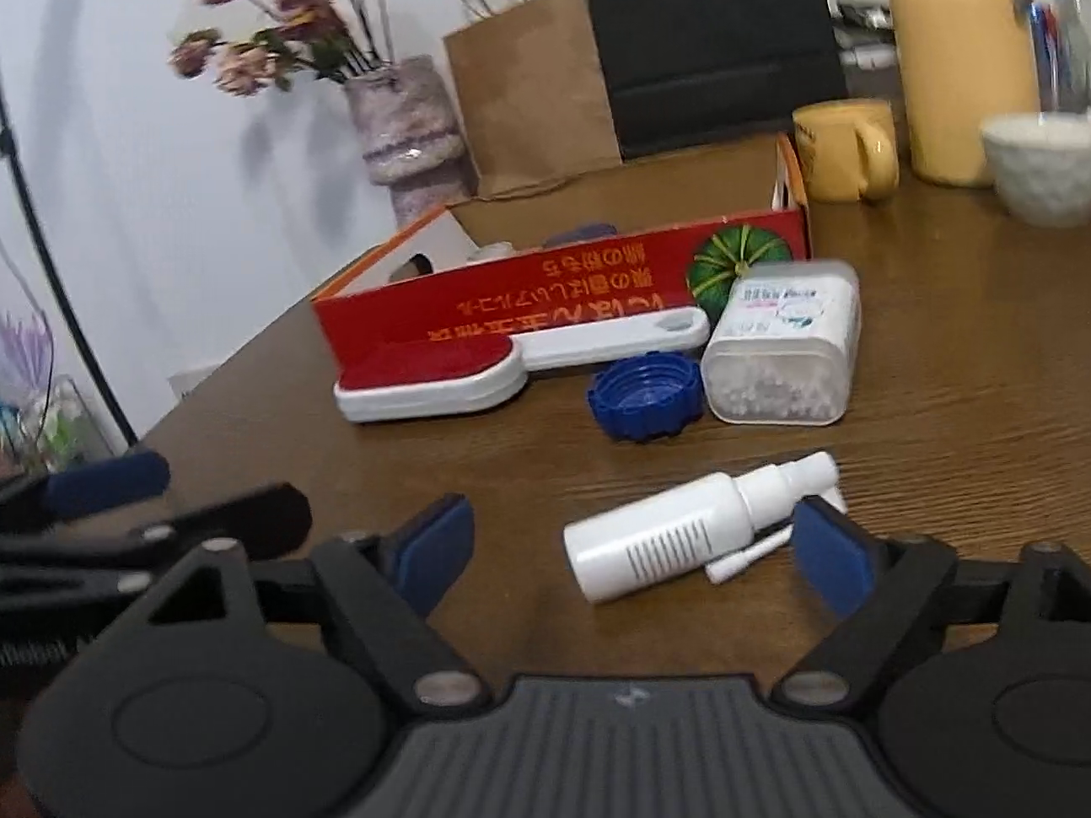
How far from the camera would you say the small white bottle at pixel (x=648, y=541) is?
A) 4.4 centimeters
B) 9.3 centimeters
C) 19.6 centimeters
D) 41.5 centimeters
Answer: C
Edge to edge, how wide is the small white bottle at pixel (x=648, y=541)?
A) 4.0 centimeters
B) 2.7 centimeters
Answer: B
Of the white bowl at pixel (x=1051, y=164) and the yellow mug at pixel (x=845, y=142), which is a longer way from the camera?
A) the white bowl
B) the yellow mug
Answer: B
